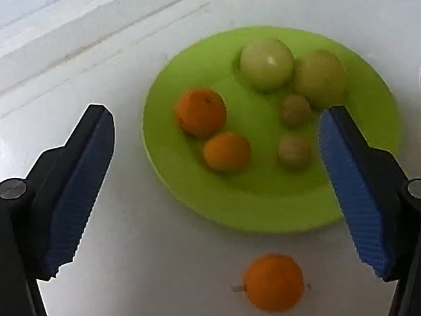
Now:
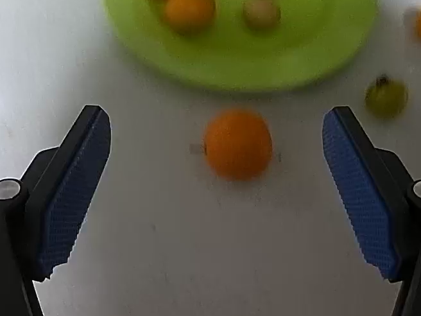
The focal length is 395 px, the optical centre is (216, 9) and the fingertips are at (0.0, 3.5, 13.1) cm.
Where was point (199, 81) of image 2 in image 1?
[238, 225]
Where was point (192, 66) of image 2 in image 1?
[231, 209]
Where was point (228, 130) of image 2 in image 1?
[264, 270]
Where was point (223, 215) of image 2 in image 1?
out of view
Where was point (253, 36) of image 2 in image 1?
[286, 176]
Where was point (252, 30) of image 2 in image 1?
[285, 170]
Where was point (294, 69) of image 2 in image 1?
[324, 208]
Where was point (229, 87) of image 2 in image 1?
[266, 229]
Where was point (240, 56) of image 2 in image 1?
[275, 197]
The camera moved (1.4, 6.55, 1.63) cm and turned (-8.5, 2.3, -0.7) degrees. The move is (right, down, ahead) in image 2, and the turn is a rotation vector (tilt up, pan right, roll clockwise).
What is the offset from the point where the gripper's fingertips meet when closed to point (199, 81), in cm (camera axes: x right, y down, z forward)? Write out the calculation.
Same point in image 1: (238, 225)
Lens distortion: too large to triangulate
Estimated depth ≈ 24.8 cm
Right of the camera = (x − centre x) × depth ÷ focal length = (199 − 216) × 24.8 ÷ 395 = -1.1 cm
Down from the camera = (y − centre y) × depth ÷ focal length = (81 − 9) × 24.8 ÷ 395 = 4.5 cm
Offset = (right, down, depth) − fingertips = (-1.1, 4.5, 24.8) − (0.0, 3.5, 13.1) = (-1.1, 1.0, 11.7) cm
Is that point where the fingertips would close? no
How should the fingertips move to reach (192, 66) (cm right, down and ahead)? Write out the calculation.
Same point in image 1: (231, 209)
Lens distortion: too large to triangulate
Estimated depth ≈ 25.9 cm
Right of the camera = (x − centre x) × depth ÷ focal length = (192 − 216) × 25.9 ÷ 395 = -1.6 cm
Down from the camera = (y − centre y) × depth ÷ focal length = (66 − 9) × 25.9 ÷ 395 = 3.7 cm
Offset = (right, down, depth) − fingertips = (-1.6, 3.7, 25.9) − (0.0, 3.5, 13.1) = (-1.6, 0.2, 12.8) cm
Is that point where the fingertips would close? no
